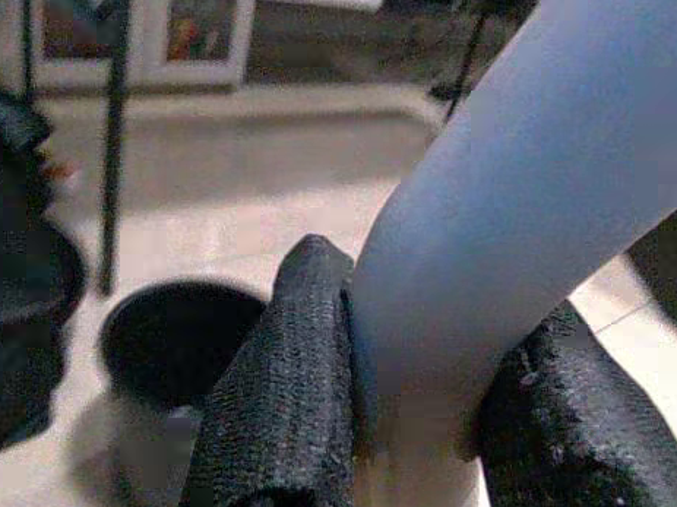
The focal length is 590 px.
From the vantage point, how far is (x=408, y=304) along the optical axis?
65 millimetres

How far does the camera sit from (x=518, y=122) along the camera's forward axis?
0.06 meters

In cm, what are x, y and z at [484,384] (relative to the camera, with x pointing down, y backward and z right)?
(1.5, -6.9, 1.7)

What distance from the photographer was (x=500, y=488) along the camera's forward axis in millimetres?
67

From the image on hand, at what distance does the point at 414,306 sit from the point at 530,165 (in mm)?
19

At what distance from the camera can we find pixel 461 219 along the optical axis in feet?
0.20

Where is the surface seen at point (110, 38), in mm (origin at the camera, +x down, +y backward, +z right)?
(-305, -827, -322)

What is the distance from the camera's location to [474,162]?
0.06m

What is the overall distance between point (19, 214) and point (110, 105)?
0.689ft

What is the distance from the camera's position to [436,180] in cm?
6.3

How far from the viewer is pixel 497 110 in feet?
0.19

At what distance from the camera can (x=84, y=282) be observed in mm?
910

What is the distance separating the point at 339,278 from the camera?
0.08 meters

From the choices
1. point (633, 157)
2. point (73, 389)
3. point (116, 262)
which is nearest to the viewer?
point (633, 157)

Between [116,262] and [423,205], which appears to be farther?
[116,262]

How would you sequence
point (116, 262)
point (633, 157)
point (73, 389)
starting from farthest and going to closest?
point (116, 262) → point (73, 389) → point (633, 157)

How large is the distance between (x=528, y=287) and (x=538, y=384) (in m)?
0.01

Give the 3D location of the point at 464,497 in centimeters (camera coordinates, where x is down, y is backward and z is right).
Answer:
(3.6, -8.8, 1.9)

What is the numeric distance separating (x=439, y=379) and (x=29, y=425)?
0.89 meters

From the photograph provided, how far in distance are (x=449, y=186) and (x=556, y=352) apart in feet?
0.07

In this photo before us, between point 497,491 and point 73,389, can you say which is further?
point 73,389

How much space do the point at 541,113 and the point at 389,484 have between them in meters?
0.06

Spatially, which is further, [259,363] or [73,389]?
[73,389]
